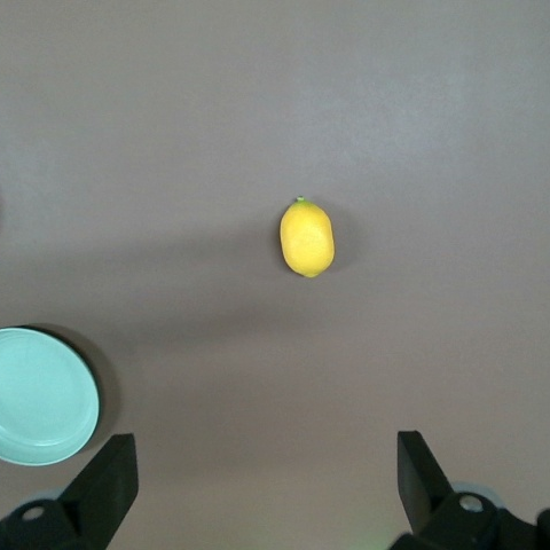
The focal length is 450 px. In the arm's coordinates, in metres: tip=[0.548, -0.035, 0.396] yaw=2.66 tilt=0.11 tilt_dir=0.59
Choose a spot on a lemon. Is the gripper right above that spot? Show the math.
Lemon: pixel (306, 229)
Spot straight below the gripper: (300, 264)
Gap right in the image: about 0.007 m
Gap up in the image: about 0.040 m
Image right, in the arm's axes = (cos(yaw), sin(yaw)) = (cos(2.66), sin(2.66)) = (-0.886, 0.463)
Image up, in the arm's axes = (-sin(yaw), cos(yaw)) = (-0.463, -0.886)
Move = gap right * image right + gap up * image up = 0.007 * (-0.886, 0.463) + 0.040 * (-0.463, -0.886) = (-0.025, -0.032) m
Goal = tip + move = (0.548, -0.035) + (-0.025, -0.032) = (0.523, -0.067) m
Distance to move = sqrt((-0.025)^2 + (-0.032)^2) = 0.041 m
Lined up (within 0.02 m)? 0.041 >= 0.02, so no
